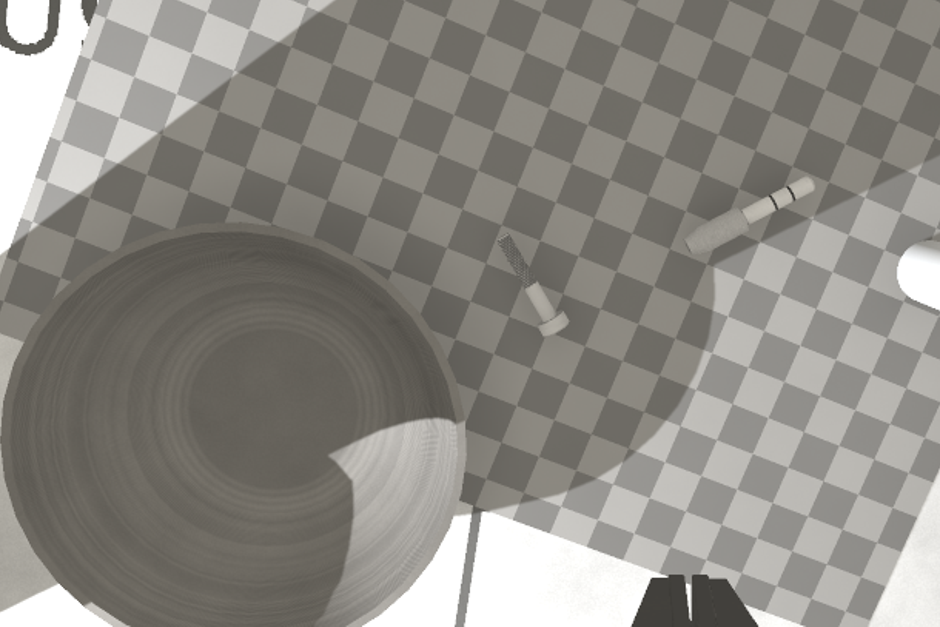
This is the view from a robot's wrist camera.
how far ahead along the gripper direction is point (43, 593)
Approximately 20.2cm

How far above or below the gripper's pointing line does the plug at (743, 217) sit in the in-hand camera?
2.1cm up

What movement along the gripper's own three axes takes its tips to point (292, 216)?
13.2cm left, 2.2cm up and 22.2cm forward

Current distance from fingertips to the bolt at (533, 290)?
Approximately 22.4cm

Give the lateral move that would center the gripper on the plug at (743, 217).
3.6cm right

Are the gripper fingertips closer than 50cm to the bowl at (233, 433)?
Yes

